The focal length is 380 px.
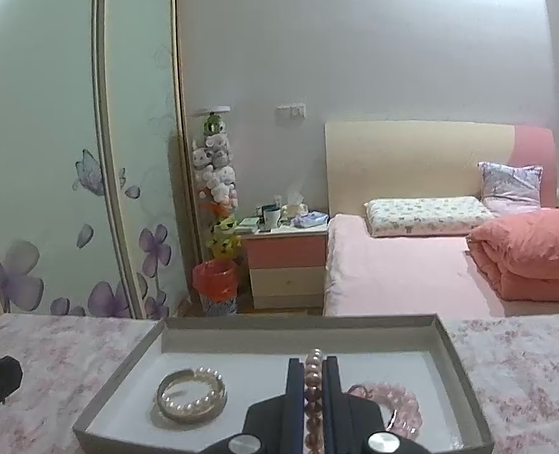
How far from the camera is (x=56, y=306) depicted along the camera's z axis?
118.9 cm

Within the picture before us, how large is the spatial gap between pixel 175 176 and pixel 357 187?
3.547 ft

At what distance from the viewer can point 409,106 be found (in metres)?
2.130

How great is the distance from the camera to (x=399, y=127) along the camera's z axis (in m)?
2.113

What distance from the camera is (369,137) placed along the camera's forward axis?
2151 millimetres

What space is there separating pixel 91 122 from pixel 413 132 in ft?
5.580

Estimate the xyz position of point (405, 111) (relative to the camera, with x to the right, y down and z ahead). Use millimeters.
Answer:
(736, -710, 2140)

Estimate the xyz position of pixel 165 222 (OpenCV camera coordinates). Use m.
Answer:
(-0.640, -0.033, 2.085)

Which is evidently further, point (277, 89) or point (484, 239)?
point (277, 89)

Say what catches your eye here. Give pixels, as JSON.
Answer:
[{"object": "pink pearl bracelet", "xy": [315, 449]}, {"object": "white pearl strand", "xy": [192, 400]}]

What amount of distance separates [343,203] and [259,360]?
6.238 ft

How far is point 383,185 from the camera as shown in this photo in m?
2.176

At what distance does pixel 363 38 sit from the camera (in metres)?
2.083

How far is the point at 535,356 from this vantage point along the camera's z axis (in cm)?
32.7

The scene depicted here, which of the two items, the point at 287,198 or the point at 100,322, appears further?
the point at 287,198

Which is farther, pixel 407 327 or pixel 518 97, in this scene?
pixel 518 97

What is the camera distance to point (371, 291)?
4.141ft

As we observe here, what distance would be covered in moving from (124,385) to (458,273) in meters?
1.288
